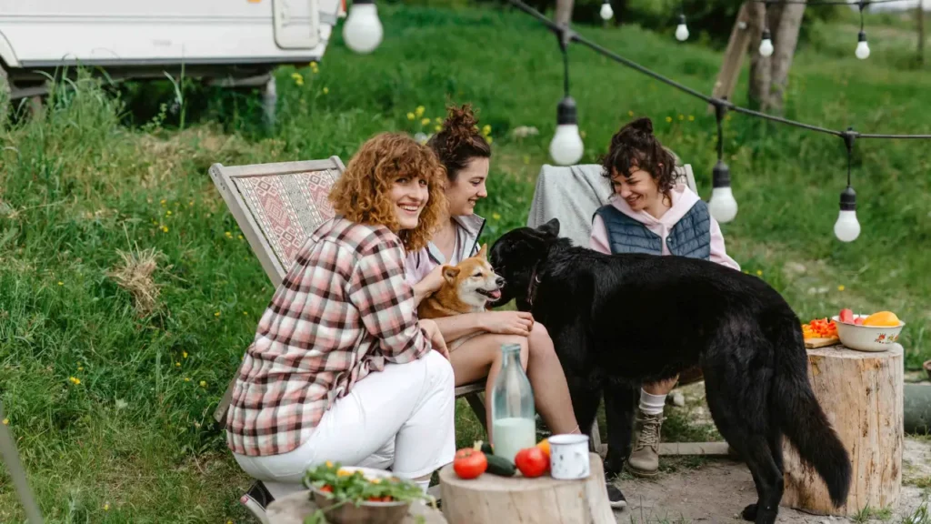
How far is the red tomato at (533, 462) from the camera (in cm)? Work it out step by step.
Endpoints: (514, 462), (549, 462)
Real size ≈ 9.4 cm
Size in pixels = 549 - 514 = 35 px
Focal length ≈ 960 px
Distance from the camera = focal length * real size / size in pixels = 960 * 9.4 / 35 = 257.8 cm
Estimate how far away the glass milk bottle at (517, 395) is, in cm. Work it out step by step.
Endpoints: (514, 343), (514, 461)
Real size ≈ 34.9 cm
Size in pixels = 461 - 343 = 118 px
Distance from the camera = focal length * real size / size in pixels = 960 * 34.9 / 118 = 283.9 cm
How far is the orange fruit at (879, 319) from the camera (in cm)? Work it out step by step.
Endpoints: (862, 320), (900, 320)
Real size ≈ 14.7 cm
Size in pixels = 900 - 862 = 38 px
Distance from the camera = focal length * real size / size in pixels = 960 * 14.7 / 38 = 371.4 cm
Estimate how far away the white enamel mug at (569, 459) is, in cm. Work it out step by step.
Endpoints: (569, 433), (569, 480)
Real size ≈ 12.3 cm
Size in pixels = 480 - 433 = 47 px
Distance from the camera = focal length * real size / size in pixels = 960 * 12.3 / 47 = 251.2 cm
